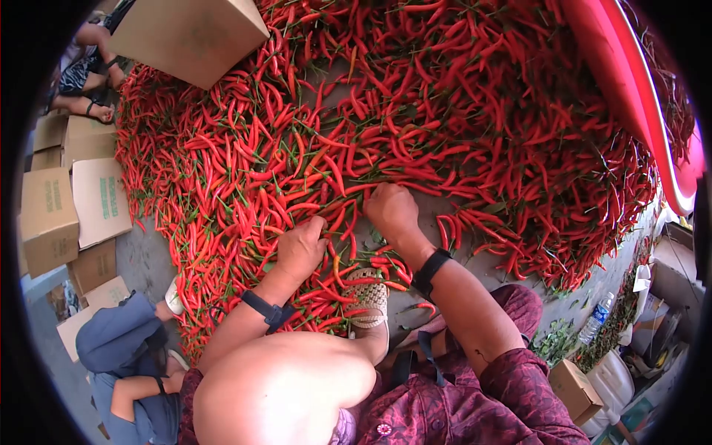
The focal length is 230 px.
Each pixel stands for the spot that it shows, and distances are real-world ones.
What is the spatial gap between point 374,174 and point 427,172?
0.096m

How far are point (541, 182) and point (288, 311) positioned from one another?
533 millimetres

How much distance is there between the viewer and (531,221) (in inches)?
15.12

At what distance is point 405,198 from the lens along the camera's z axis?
363 millimetres

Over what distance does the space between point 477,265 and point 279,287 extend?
398 millimetres

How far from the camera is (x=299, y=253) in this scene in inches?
14.35

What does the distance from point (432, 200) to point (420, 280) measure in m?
0.177

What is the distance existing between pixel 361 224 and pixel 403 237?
134 millimetres

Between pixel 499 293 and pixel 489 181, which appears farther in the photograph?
pixel 499 293

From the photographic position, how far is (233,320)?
293mm

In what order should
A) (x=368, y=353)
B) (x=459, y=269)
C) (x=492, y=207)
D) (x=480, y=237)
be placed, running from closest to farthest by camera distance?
(x=459, y=269) < (x=368, y=353) < (x=492, y=207) < (x=480, y=237)

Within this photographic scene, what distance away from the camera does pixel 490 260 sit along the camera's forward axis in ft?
1.463

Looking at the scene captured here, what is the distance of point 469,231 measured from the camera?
0.422 metres

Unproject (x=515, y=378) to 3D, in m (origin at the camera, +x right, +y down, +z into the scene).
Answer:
(0.165, 0.163, 0.168)

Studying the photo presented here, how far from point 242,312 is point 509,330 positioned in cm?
37.7

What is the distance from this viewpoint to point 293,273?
1.178 feet

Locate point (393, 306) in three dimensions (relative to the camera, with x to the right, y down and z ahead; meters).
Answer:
(0.064, 0.172, 0.484)

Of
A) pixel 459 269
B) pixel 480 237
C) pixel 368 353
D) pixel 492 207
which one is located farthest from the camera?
pixel 480 237

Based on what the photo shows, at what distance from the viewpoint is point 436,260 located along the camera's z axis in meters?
0.303

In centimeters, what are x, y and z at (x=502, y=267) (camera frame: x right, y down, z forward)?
(31.4, 8.8, 44.5)

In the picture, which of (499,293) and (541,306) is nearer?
(541,306)

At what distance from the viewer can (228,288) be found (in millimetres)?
412

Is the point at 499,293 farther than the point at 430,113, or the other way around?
the point at 499,293
